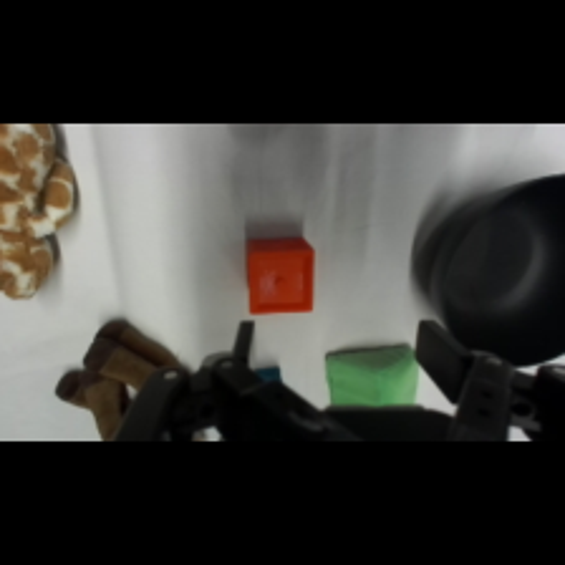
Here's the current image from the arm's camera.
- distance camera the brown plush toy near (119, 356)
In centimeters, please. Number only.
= 27.1
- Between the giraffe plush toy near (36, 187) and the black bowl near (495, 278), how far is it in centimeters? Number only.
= 42.7
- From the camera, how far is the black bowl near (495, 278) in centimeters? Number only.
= 31.8
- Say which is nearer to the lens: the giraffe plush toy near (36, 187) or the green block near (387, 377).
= giraffe plush toy
